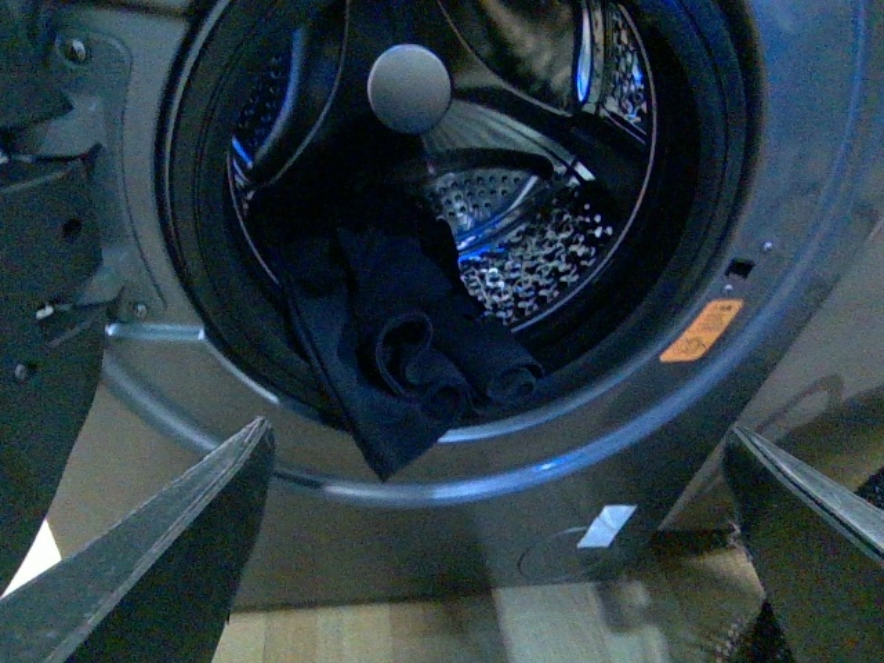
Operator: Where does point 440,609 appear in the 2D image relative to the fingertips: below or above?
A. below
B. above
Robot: A
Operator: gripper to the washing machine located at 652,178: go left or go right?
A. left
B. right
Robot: B
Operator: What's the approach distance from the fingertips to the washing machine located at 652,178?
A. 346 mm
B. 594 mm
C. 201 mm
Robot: A
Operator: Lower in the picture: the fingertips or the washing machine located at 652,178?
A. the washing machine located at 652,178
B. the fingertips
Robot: B
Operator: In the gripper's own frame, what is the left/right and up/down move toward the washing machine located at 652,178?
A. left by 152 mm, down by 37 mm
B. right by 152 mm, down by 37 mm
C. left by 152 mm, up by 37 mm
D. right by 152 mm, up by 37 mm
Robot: B
